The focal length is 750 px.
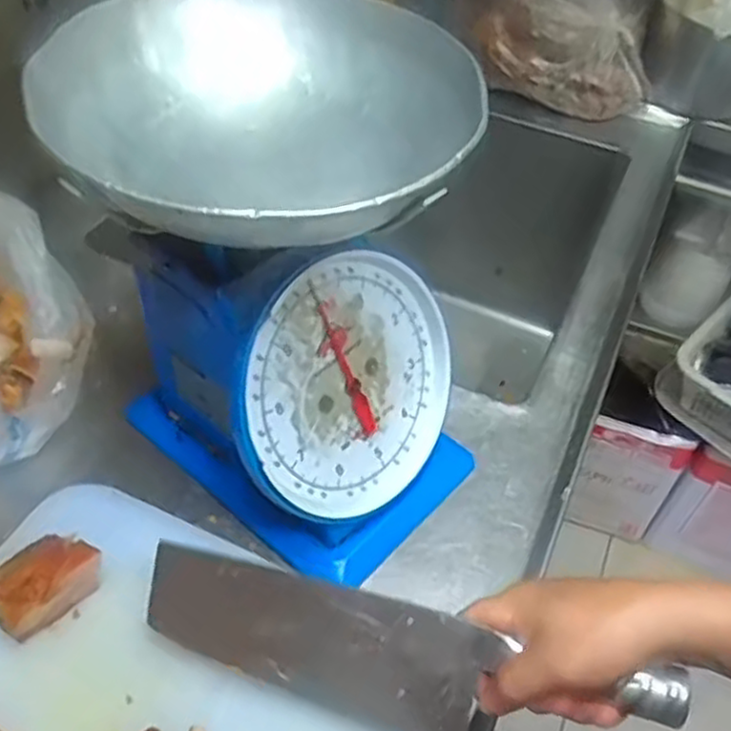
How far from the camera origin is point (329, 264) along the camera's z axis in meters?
0.532

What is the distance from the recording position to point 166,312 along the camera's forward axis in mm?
544

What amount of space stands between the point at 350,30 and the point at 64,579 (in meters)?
0.422

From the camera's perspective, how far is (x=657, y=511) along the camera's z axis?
1426 mm

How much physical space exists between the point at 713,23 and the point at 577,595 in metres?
0.844

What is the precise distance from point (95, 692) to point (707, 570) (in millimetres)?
1306

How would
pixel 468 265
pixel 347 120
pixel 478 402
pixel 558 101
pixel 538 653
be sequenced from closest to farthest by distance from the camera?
pixel 538 653 < pixel 347 120 < pixel 478 402 < pixel 558 101 < pixel 468 265

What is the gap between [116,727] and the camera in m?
0.465

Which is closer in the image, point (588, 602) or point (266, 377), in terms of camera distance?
point (588, 602)

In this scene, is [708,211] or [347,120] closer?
[347,120]

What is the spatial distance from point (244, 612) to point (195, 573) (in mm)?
40

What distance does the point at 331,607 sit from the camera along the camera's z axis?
1.505 feet

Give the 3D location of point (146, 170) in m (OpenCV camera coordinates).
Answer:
(-0.135, -0.121, 0.468)

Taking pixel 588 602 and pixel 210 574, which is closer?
pixel 588 602

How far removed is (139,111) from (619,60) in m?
0.786

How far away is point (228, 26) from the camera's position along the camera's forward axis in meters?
0.523

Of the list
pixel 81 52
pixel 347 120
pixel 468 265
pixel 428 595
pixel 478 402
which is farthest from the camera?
pixel 468 265

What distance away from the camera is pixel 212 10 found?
517 millimetres

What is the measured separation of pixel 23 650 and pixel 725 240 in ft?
4.149

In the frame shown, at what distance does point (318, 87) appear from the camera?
534mm

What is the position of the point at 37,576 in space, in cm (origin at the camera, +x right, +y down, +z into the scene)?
(-21.5, 13.9, 49.6)

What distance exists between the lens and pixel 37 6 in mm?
838

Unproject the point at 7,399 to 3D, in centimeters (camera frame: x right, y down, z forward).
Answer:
(-31.0, 2.9, 65.8)
